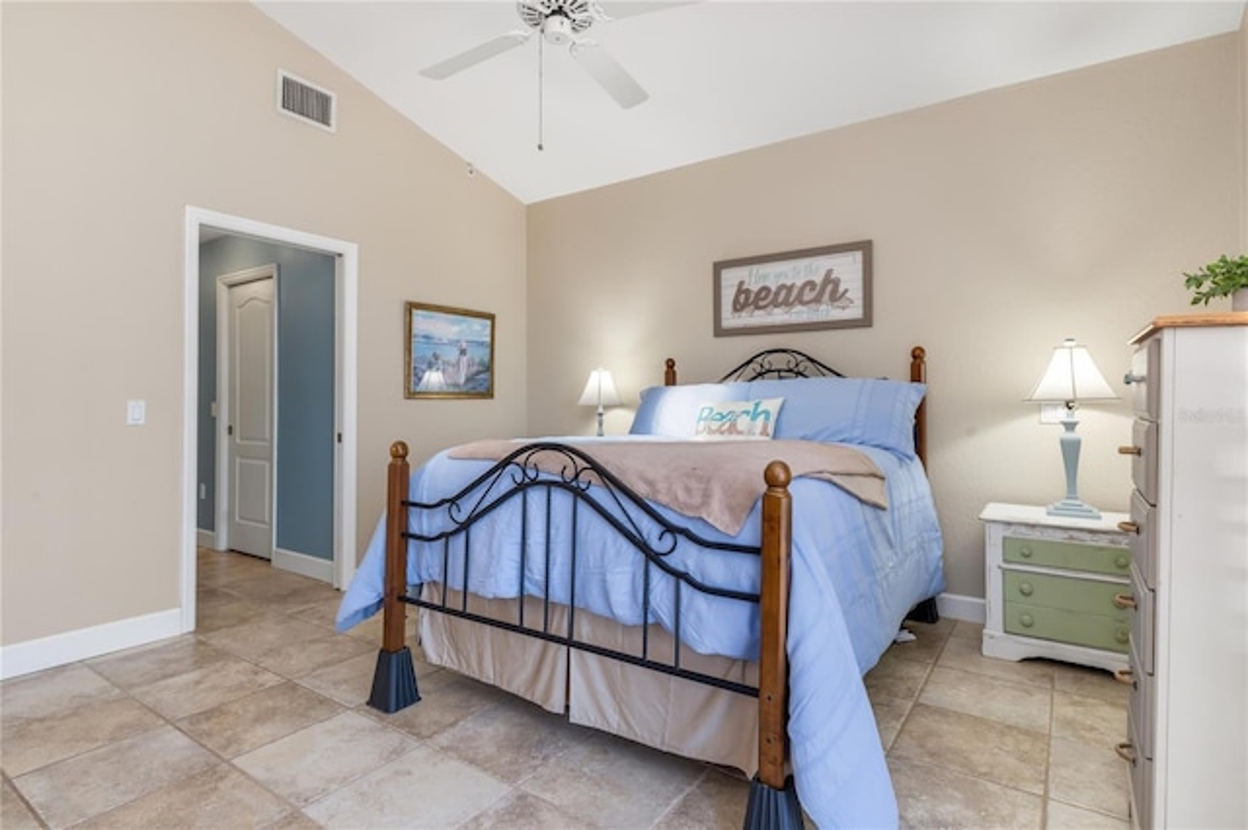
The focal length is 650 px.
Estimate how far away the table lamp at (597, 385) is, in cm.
432.4
